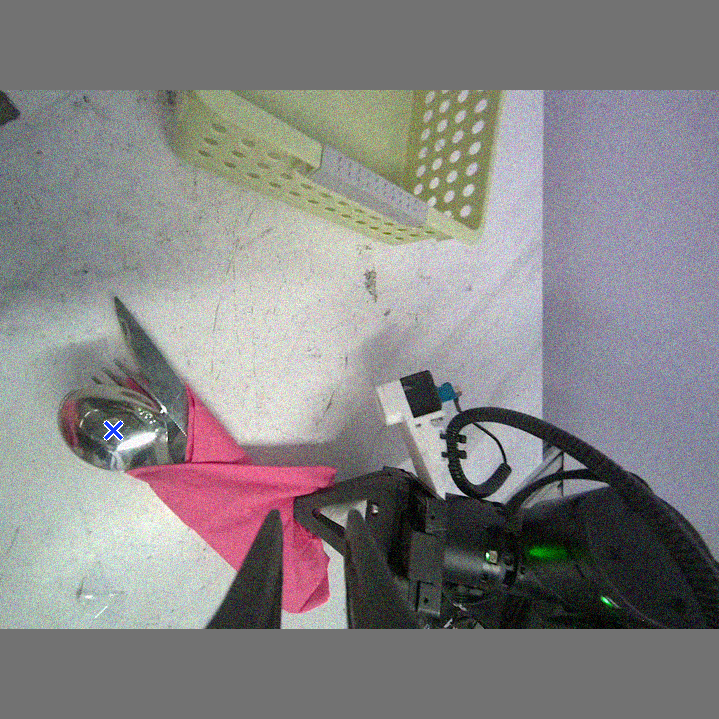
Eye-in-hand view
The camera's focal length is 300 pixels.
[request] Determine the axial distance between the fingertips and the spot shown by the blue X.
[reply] 6.3 centimetres
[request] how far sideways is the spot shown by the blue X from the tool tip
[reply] Left 10.3 centimetres
